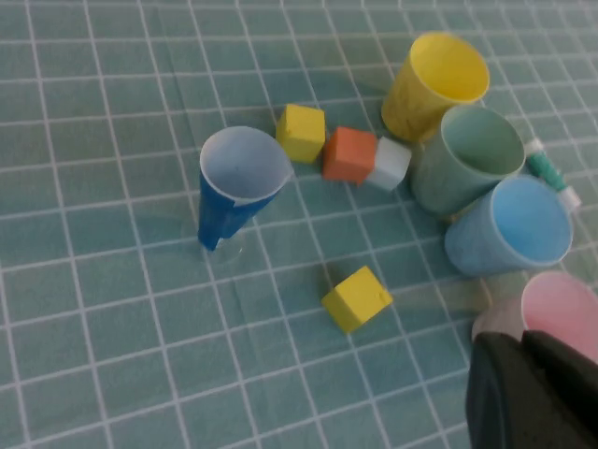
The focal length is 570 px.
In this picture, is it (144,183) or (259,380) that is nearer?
(259,380)

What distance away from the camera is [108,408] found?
391 millimetres

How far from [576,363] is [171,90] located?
0.47 m

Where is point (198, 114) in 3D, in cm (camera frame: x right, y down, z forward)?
(-9.1, -10.4, 51.2)

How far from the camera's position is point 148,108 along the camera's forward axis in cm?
49.9

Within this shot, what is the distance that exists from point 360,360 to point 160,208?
0.666ft

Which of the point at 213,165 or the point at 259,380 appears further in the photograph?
the point at 259,380

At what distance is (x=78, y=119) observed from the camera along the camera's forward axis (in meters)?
0.47

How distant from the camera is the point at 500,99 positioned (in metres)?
0.64

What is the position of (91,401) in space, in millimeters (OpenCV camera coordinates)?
(-142, 117, 390)

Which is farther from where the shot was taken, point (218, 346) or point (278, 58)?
point (278, 58)

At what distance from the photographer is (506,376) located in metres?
0.09

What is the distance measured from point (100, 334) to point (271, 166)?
0.18 meters

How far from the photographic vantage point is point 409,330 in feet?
1.57

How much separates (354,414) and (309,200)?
184mm

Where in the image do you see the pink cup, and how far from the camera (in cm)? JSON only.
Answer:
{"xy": [561, 313], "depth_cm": 46.6}

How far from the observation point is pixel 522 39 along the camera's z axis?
2.300 ft

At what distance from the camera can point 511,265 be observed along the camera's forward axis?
45.5 cm
